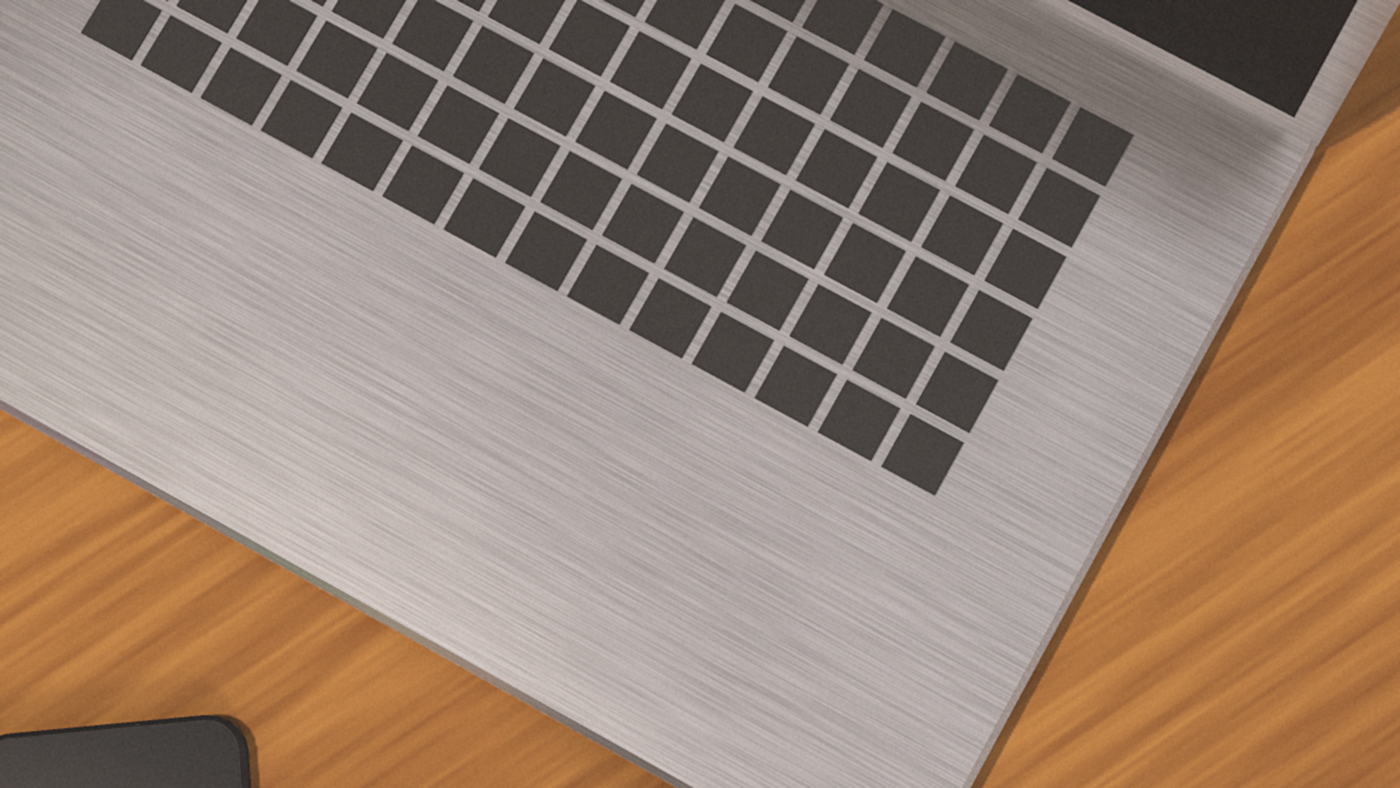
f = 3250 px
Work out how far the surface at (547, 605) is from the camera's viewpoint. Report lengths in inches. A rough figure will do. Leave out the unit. 33
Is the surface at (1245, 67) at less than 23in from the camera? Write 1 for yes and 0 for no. 0
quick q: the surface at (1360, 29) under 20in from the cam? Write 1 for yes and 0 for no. 0
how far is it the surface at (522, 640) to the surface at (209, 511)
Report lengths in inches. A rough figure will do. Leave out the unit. 4
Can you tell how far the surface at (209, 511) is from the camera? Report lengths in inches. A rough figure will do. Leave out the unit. 34
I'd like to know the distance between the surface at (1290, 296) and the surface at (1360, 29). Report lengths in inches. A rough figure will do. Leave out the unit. 4
